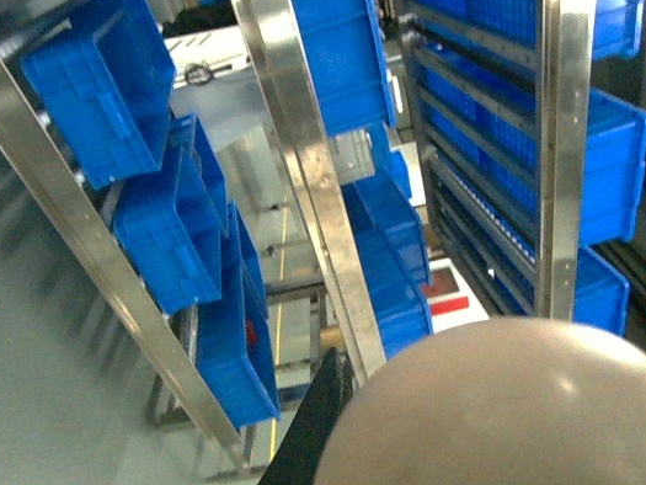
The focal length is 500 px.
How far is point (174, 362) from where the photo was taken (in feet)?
4.71

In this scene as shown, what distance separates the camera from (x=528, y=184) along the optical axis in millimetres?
1316

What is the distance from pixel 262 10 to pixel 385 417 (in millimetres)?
905

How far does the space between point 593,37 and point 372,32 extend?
0.48 meters

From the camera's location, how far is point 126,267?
1230 millimetres

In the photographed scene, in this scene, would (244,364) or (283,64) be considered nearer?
(283,64)

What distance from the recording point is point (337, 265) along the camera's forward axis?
1.24 m

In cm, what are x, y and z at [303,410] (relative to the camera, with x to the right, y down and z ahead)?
(-0.4, 3.1, 9.1)

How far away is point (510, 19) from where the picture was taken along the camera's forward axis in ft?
3.94

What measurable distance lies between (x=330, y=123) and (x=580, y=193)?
2.061 ft

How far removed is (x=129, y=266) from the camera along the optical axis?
4.071 ft

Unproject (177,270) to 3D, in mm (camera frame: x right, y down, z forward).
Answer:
(-378, 73, 1305)

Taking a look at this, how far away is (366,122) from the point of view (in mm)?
1072

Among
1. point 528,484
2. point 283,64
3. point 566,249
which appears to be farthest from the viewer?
point 566,249

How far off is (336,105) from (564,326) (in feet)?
3.37

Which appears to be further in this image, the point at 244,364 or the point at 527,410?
the point at 244,364

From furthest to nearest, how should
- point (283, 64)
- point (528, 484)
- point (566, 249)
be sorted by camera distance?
point (566, 249) > point (283, 64) > point (528, 484)

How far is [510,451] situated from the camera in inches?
2.58

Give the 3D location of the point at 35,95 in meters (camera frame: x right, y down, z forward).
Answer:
(-0.663, -0.340, 1.150)

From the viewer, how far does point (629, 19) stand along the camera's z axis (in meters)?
1.05

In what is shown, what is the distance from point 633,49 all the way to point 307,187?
809 mm

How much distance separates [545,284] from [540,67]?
0.62m

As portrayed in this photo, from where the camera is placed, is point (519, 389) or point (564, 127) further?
point (564, 127)
